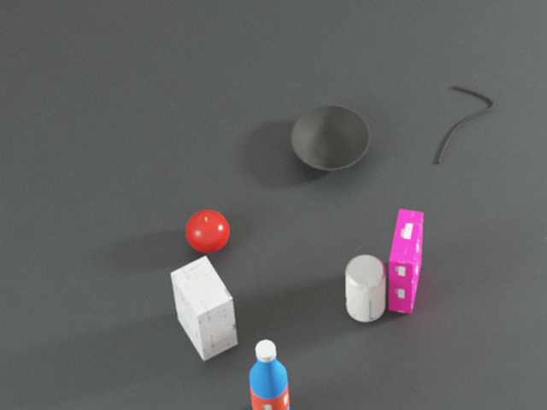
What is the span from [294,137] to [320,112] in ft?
0.241

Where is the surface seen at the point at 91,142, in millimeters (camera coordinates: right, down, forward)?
(-330, -114, 3725)

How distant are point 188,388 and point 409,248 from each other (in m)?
0.442

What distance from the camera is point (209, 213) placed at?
3.558 metres

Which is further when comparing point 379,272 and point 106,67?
point 106,67

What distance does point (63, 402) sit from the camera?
344.6cm

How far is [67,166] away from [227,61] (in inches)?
14.34

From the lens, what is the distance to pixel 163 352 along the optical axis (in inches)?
137.37

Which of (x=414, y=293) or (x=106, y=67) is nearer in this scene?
(x=414, y=293)

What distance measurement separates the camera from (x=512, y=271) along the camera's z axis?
3.546m

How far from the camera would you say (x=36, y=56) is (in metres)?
3.833

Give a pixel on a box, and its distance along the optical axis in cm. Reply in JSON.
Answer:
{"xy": [405, 260], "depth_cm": 337.4}

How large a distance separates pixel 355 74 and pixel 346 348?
0.570m

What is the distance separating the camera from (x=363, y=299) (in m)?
3.435

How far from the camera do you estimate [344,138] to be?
12.145ft

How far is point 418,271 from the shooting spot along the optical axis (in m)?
3.529

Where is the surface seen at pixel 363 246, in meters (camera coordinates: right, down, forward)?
(0.157, 0.072, 3.585)

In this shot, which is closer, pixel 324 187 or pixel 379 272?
pixel 379 272
